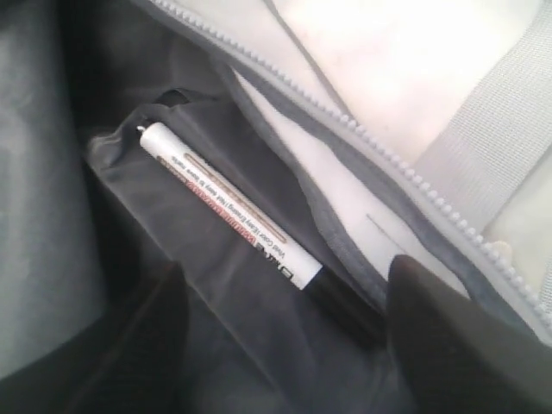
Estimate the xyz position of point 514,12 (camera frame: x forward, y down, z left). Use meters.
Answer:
(0.204, -0.084, -0.114)

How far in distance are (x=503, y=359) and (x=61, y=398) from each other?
0.07 metres

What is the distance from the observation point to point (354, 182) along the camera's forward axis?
0.17 m

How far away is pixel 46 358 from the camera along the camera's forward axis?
7.5cm

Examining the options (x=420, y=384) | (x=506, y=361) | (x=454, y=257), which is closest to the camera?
(x=506, y=361)

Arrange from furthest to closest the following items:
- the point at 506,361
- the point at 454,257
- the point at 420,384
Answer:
the point at 454,257
the point at 420,384
the point at 506,361

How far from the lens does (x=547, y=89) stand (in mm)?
188

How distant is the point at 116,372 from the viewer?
74mm

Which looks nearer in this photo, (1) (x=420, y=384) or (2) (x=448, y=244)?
(1) (x=420, y=384)

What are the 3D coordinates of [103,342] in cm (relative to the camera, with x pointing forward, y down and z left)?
(7.9, 2.8, 3.2)

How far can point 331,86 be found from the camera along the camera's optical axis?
20.6 cm

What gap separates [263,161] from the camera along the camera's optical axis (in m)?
0.19

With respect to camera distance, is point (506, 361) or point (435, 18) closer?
point (506, 361)

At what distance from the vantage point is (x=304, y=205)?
18.7 cm

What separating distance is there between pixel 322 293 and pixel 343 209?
0.04 meters

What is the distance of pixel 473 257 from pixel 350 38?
4.70 inches

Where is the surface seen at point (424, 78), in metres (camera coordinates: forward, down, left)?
(0.204, -0.052, -0.071)

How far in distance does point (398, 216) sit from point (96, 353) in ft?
0.40

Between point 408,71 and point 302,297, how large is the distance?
0.387ft

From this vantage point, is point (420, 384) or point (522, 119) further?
point (522, 119)

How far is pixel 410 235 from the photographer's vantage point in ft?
0.55

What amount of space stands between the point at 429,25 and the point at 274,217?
0.394 ft

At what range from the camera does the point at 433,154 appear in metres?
0.19
